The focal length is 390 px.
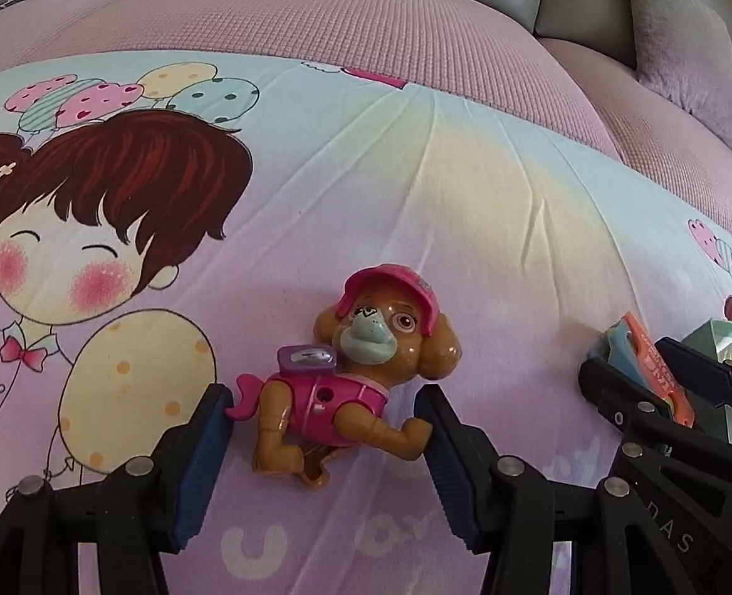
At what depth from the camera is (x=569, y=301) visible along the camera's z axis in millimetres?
175

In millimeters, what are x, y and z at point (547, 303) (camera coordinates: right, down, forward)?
(88, 3, 172)

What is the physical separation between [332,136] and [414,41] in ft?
0.76

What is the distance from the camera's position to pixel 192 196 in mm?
160

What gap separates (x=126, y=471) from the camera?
6.7 centimetres

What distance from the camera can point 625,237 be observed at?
0.21m

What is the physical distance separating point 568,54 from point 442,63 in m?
0.50

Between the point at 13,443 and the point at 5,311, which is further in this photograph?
the point at 5,311

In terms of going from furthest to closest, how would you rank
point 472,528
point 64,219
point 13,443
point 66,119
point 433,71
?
point 433,71 → point 66,119 → point 64,219 → point 13,443 → point 472,528

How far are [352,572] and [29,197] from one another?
22.6cm

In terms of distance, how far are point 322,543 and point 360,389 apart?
0.05 meters

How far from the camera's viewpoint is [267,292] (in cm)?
14.5

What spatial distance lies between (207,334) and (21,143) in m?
0.20

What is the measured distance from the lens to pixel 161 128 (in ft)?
0.59

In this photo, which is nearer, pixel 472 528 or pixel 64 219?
pixel 472 528

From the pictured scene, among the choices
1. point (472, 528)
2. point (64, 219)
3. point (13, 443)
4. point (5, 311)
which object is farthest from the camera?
point (64, 219)

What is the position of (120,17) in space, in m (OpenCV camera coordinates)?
(-0.292, -0.353, 0.311)

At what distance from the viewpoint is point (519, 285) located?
174 millimetres

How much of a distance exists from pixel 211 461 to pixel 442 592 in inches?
3.55

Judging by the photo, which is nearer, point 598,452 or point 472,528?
point 472,528

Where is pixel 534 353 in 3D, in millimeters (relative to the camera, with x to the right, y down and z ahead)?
(75, 24, 157)

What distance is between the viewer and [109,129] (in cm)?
17.4

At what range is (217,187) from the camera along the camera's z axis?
0.541 ft
